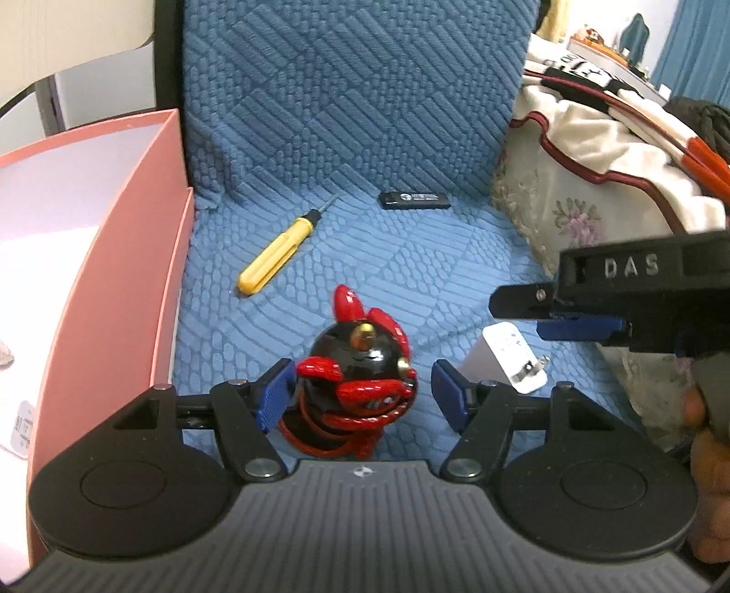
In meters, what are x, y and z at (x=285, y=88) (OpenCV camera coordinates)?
(-0.073, -0.181, 0.272)

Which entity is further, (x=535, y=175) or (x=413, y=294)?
(x=535, y=175)

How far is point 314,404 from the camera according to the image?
0.13 metres

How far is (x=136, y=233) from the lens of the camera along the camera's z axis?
0.545 feet

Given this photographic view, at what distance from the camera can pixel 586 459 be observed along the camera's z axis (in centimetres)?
5.4

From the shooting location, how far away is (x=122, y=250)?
14.6 centimetres

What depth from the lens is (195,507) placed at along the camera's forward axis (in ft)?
0.15

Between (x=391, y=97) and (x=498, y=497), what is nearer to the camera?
(x=498, y=497)

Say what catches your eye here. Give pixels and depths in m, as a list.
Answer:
- floral bed cover (570, 218): 0.300 m
- black USB stick (414, 199): 0.375 m
- yellow screwdriver (278, 255): 0.276 m
- blue seat cushion (365, 137): 0.328 m
- pink open box (114, 255): 0.136 m
- charger (506, 360): 0.190 m

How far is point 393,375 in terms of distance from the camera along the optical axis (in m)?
0.13

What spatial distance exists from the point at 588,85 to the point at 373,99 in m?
0.25

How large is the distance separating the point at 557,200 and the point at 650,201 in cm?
11.3

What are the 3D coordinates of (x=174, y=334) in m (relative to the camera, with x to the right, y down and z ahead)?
(-0.139, 0.035, 0.221)

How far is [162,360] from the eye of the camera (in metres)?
0.19

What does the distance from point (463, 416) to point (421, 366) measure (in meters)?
0.14

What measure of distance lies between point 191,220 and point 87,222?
0.443ft

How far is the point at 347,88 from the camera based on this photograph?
28.8cm
